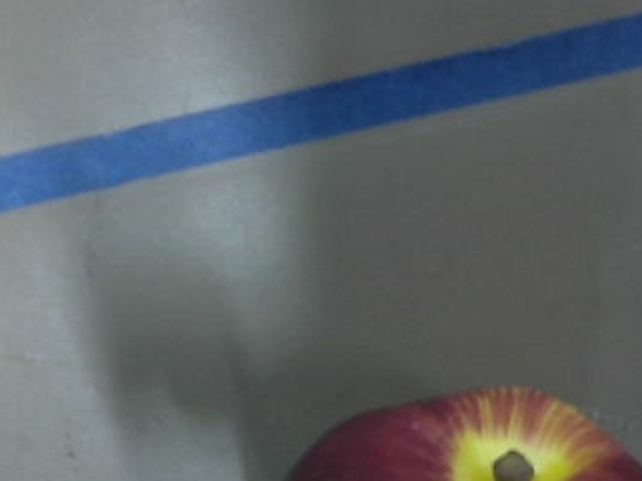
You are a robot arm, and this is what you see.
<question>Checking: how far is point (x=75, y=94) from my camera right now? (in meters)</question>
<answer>approximately 0.163 meters</answer>
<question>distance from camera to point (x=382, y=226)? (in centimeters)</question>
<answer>approximately 16.6 centimeters</answer>
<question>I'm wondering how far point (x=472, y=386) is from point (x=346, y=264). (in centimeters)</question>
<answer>approximately 3.8 centimeters</answer>
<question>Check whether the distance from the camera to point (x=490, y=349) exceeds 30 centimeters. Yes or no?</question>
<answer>no</answer>
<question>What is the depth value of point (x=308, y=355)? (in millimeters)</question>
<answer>approximately 174 millimeters</answer>
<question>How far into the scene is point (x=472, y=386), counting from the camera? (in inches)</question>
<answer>approximately 6.9 inches</answer>
